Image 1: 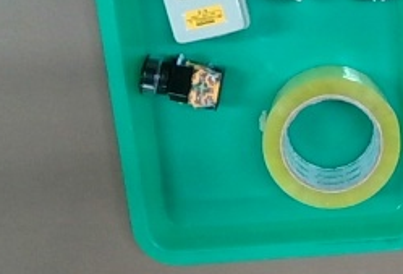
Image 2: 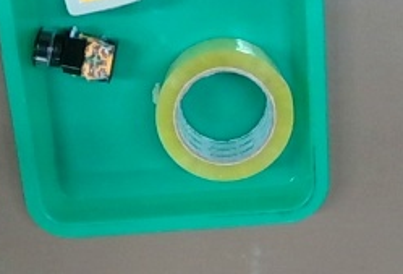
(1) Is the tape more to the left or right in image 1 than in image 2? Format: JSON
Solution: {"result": "right"}
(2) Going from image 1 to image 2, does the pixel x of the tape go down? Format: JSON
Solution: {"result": "yes"}
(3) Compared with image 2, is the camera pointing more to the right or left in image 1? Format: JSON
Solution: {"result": "left"}
